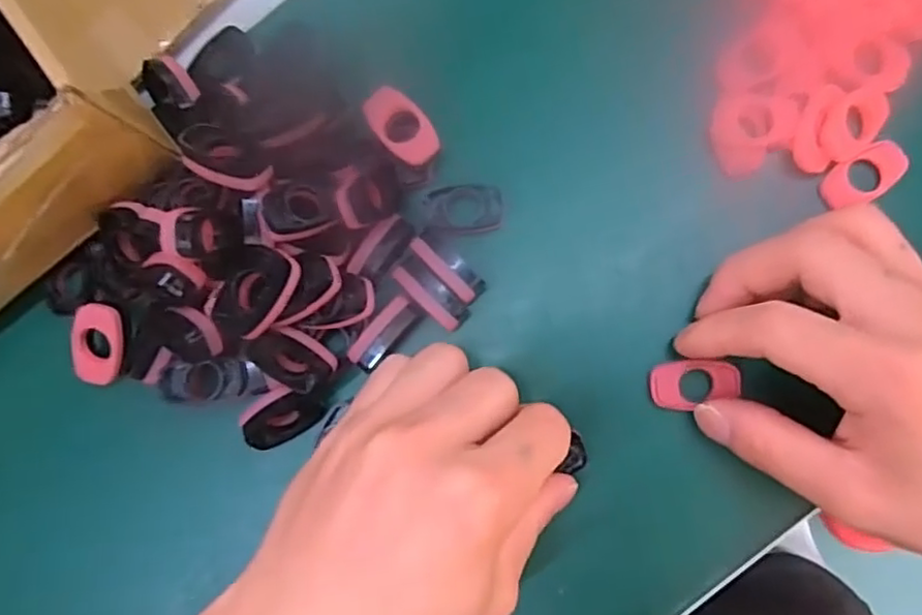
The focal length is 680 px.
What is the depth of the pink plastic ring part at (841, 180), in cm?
26.4
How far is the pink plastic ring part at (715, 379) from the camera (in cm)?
26.0
